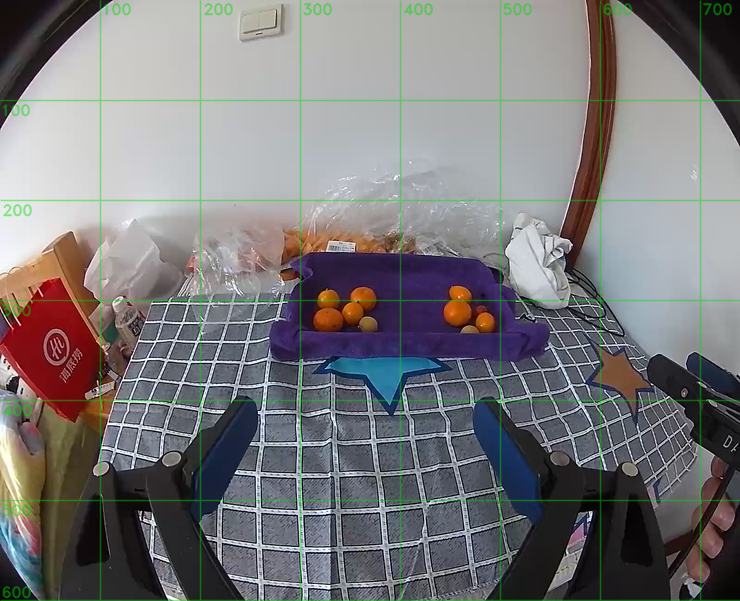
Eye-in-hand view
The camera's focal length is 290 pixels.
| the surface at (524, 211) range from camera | 61.8 centimetres. |
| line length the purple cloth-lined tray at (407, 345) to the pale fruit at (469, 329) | 9.9 centimetres. |
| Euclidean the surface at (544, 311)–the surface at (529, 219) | 29.3 centimetres. |
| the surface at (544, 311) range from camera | 46.9 centimetres. |
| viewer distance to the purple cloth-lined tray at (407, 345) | 36.7 centimetres. |
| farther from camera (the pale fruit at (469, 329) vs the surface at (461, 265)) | The surface at (461, 265). |
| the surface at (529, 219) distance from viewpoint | 61.2 centimetres. |
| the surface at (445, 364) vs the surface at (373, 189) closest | The surface at (445, 364). |
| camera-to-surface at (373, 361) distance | 37.4 centimetres. |
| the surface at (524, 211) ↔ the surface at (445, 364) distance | 52.3 centimetres. |
